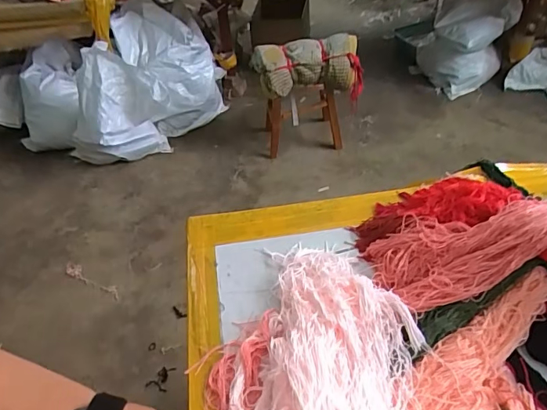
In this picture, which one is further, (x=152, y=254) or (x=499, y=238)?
(x=152, y=254)

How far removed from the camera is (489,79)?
2.36m

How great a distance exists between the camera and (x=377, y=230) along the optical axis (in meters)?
0.77

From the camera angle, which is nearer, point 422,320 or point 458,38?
point 422,320

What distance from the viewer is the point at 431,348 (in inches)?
23.92

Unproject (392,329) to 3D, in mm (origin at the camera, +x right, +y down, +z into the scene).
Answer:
(160, 169, 620)

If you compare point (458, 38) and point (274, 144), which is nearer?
point (274, 144)

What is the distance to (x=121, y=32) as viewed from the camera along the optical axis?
2.06m

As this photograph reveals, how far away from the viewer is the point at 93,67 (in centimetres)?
171.8

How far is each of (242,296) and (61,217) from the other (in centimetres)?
133.5

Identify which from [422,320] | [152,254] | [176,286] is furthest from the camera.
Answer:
[152,254]

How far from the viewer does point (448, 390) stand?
0.56 meters

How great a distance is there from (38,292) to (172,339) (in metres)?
0.54

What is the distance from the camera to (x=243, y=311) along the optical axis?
2.295ft

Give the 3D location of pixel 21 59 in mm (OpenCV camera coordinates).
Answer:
(-1273, -736, 2321)

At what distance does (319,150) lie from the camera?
198.2 cm

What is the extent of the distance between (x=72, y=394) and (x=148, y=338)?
117.7cm

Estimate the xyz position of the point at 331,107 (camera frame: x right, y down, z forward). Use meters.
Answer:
(0.254, -0.423, 2.015)

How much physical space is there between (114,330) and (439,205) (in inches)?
43.75

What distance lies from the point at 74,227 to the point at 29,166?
673mm

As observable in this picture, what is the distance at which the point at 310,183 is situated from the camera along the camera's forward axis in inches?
74.71

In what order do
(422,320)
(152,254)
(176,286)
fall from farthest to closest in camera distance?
(152,254), (176,286), (422,320)

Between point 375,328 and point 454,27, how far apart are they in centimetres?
209.3
